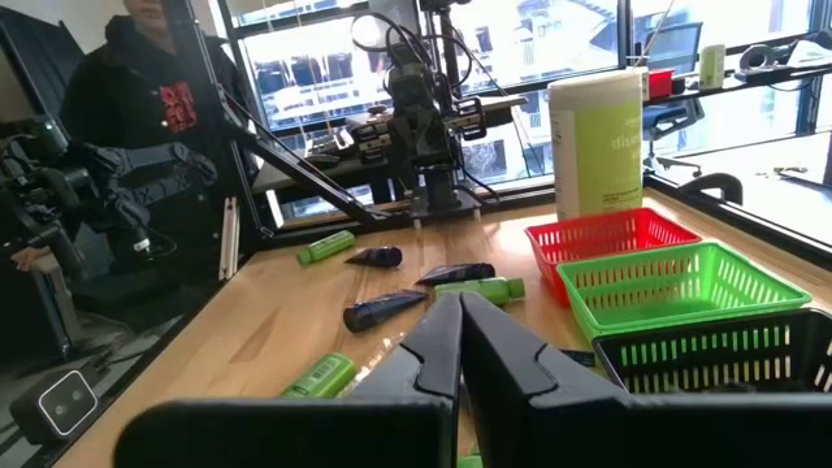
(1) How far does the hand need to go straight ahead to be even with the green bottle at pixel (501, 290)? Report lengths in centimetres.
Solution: 30.5
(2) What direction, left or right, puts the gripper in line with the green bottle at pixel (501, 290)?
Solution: right
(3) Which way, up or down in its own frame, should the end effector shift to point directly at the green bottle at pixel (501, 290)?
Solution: down
